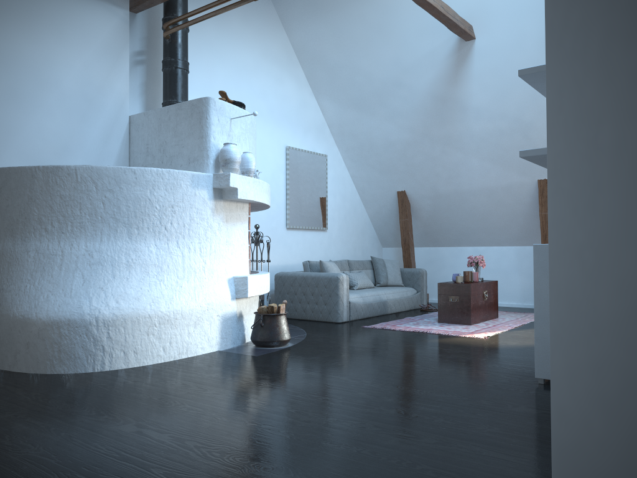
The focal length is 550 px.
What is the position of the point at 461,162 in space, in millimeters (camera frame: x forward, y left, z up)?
(8089, -2093, 1117)

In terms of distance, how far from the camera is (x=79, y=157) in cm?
530

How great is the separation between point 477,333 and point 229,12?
5.03 meters

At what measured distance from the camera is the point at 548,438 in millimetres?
2577

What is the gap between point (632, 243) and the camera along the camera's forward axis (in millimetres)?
1351

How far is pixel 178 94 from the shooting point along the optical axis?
5.88 metres

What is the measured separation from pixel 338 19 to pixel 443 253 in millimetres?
4164

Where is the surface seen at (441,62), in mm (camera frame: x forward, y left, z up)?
(7218, -1607, 2307)

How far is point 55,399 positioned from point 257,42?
566 cm

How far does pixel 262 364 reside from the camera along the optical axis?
4.31 m

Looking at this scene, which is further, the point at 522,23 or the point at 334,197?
the point at 334,197

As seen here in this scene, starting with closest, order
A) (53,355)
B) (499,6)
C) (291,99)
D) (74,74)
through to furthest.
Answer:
(53,355)
(74,74)
(499,6)
(291,99)

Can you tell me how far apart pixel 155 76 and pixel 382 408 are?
4.73m

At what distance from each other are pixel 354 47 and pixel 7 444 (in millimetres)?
6567

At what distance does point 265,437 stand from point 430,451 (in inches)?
30.2

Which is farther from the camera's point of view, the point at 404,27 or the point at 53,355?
the point at 404,27

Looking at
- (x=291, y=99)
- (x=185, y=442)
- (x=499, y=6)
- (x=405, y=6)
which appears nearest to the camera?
(x=185, y=442)

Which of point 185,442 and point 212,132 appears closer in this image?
point 185,442

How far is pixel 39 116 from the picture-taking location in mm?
5002

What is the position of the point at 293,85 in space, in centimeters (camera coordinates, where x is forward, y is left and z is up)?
(815, 37, 227)

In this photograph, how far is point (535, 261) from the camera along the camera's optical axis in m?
3.66

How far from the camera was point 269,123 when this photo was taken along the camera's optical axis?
7717 millimetres

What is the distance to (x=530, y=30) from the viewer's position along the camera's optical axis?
6446 mm
